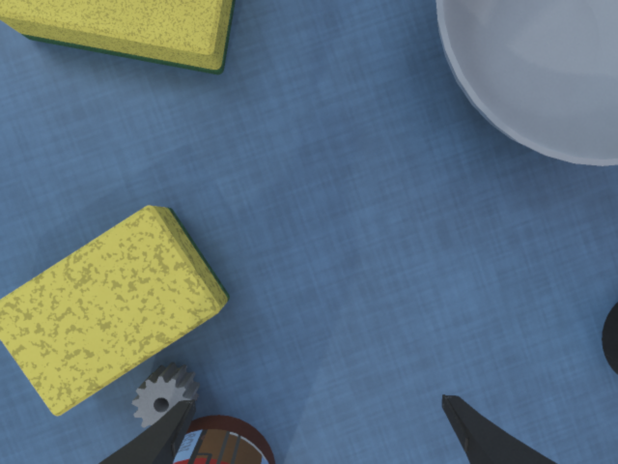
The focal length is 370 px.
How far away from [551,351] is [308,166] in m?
0.184

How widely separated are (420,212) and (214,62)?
0.141 metres

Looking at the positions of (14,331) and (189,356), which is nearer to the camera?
(14,331)

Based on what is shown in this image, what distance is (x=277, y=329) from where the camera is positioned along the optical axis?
21.7cm

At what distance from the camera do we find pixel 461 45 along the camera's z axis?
0.669ft

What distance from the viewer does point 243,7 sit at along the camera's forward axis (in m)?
0.211

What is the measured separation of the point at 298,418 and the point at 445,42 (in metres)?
0.214

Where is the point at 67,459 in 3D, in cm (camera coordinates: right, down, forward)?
(-14.0, 13.2, 21.4)

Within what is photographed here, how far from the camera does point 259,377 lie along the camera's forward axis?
217mm

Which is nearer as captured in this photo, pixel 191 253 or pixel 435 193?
pixel 191 253

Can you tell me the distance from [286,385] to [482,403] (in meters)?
0.119

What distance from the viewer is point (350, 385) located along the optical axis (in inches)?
8.64

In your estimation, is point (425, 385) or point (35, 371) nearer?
point (35, 371)

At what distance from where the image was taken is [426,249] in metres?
0.219

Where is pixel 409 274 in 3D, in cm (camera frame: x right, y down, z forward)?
(6.0, 2.5, 21.9)

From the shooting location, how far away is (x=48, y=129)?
0.209 metres

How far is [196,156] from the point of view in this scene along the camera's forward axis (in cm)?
21.2
